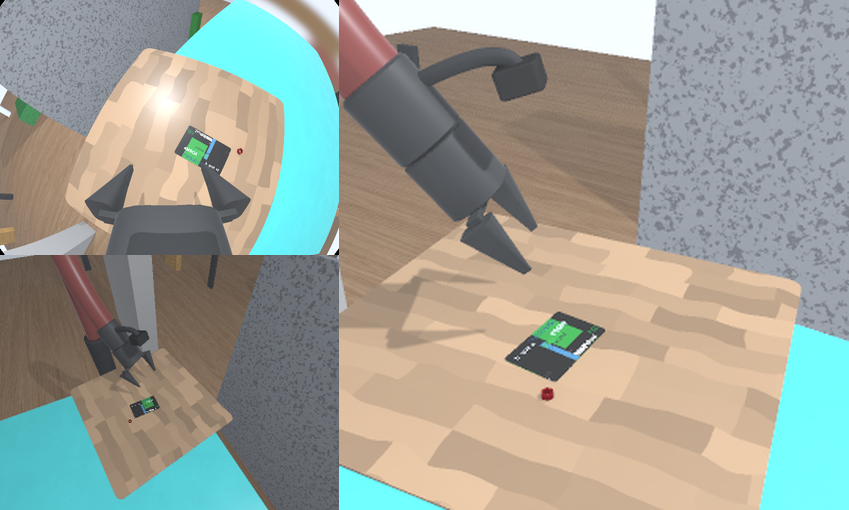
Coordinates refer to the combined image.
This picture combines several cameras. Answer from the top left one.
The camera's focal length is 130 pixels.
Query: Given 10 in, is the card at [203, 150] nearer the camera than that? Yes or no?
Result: Yes
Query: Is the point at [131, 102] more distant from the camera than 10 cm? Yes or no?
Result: Yes
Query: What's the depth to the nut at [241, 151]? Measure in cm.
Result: 20.4 cm or so.
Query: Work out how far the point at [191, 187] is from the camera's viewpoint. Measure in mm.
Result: About 188 mm from the camera.
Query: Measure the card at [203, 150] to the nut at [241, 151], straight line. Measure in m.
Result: Roughly 0.073 m.
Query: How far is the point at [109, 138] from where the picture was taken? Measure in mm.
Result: I'd say 213 mm.
